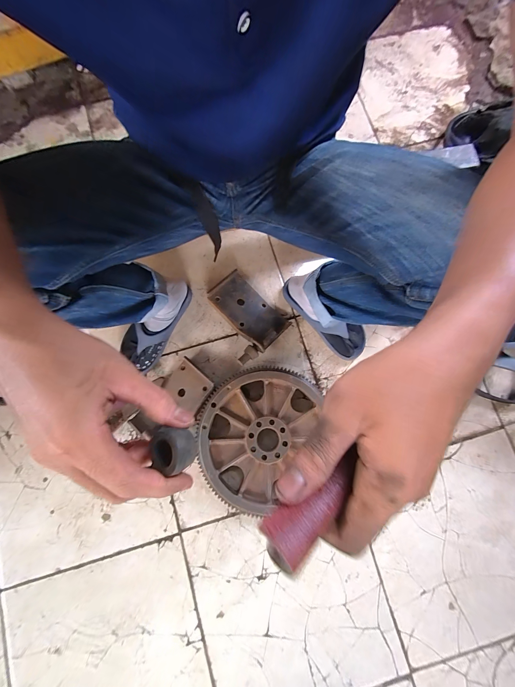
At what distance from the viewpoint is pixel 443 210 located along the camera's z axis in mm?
238

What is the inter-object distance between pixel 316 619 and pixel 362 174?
0.833 meters

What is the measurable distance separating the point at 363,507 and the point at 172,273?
0.670 metres

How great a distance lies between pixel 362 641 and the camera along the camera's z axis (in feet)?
1.776

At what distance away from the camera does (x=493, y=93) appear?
0.782 m

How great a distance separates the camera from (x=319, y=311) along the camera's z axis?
0.499 meters

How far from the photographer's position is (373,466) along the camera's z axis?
0.126 m

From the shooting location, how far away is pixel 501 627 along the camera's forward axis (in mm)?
551

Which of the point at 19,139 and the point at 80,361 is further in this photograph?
the point at 19,139

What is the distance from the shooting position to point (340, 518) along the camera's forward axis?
0.432 ft

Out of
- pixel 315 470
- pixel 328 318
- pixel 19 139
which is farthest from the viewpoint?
pixel 19 139

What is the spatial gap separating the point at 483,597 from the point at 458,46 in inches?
60.09

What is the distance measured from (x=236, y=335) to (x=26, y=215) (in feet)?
1.496

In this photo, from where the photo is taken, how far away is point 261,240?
69.9cm

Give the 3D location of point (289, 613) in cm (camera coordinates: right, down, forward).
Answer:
(6.9, 58.3, 55.0)

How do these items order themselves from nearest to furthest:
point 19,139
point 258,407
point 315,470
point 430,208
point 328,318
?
point 315,470
point 430,208
point 328,318
point 258,407
point 19,139

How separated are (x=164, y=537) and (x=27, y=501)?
323mm

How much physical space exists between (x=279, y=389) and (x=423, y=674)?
65.7 centimetres

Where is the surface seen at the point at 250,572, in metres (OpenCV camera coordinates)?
(-0.016, 0.507, 0.564)

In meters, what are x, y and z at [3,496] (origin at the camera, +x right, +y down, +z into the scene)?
(-0.578, 0.347, 0.579)

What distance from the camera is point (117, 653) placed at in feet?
1.725

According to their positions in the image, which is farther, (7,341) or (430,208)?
(430,208)

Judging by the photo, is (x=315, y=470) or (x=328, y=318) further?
(x=328, y=318)
